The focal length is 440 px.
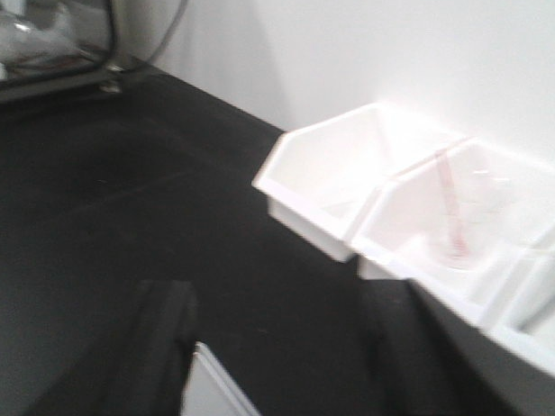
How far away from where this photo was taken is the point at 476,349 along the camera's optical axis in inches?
3.18

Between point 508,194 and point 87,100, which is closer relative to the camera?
point 508,194

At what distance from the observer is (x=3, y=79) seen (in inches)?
33.66

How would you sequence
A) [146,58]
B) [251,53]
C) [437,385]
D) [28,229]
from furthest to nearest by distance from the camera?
1. [146,58]
2. [251,53]
3. [28,229]
4. [437,385]

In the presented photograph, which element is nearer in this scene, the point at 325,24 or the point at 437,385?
the point at 437,385

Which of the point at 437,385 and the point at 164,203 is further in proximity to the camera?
the point at 164,203

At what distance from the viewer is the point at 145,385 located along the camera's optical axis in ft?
0.28

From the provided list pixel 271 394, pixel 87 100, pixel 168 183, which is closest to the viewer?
pixel 271 394

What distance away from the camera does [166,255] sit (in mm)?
547

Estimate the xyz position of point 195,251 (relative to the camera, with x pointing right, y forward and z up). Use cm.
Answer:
(-10.1, 55.3, -5.4)

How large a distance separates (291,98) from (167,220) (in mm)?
344

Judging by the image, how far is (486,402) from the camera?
6.8 centimetres

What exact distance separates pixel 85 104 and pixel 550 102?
0.84 m

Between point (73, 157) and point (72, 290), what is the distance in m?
0.33

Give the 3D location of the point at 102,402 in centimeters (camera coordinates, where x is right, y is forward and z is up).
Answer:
(-3.0, 7.8, -3.3)

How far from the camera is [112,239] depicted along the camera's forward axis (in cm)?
57.2

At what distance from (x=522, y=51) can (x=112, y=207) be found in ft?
1.82

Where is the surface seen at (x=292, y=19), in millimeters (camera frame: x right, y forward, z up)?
(25, 739, 316)

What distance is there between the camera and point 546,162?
1.746 feet

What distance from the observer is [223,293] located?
494 mm

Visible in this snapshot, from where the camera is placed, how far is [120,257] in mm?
542

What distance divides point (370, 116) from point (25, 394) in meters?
0.53

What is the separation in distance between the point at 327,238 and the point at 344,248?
25mm
